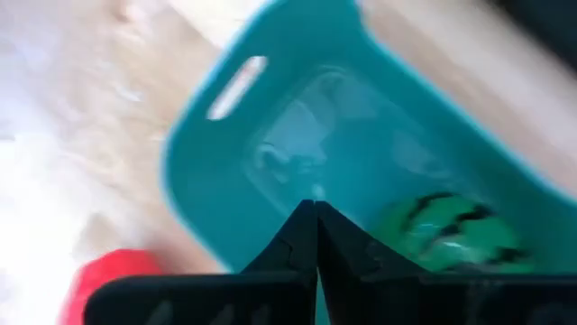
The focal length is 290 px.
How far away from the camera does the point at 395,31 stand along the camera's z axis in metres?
0.149

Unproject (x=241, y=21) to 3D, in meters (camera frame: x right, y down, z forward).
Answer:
(-0.029, -0.083, 0.167)

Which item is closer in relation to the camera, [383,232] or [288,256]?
[288,256]

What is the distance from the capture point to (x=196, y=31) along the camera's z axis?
6.86 inches

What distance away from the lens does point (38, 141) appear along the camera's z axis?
21.2cm

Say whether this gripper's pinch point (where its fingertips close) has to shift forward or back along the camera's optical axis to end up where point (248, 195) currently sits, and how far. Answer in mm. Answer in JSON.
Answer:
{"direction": "forward", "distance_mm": 47}

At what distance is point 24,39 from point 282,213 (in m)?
0.223

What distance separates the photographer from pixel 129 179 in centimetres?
19.6

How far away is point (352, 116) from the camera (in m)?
0.155

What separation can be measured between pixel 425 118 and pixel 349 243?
97 mm

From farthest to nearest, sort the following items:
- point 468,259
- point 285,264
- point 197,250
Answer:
1. point 197,250
2. point 468,259
3. point 285,264

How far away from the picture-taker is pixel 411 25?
0.483ft

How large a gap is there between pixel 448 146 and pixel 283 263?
0.116m

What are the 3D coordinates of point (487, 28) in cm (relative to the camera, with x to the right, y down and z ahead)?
(9.5, -6.6, 14.0)

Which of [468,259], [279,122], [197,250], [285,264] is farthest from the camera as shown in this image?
[197,250]

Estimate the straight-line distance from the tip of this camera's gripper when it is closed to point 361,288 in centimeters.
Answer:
5.2

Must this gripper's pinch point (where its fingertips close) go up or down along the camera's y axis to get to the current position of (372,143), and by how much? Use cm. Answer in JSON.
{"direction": "up", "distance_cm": 3.0}

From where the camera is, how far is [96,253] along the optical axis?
209mm

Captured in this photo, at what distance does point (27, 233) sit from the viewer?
0.733ft

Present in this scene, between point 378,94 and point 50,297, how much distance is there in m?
0.280

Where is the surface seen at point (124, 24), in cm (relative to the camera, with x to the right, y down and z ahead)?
(-10.7, -9.0, 18.6)

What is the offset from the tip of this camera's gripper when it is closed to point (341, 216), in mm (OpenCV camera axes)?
(6, -3, -18)

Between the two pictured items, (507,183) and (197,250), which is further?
(197,250)

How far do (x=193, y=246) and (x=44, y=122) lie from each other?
14.3 centimetres

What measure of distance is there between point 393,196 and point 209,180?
0.094m

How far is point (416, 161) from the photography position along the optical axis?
0.490 feet
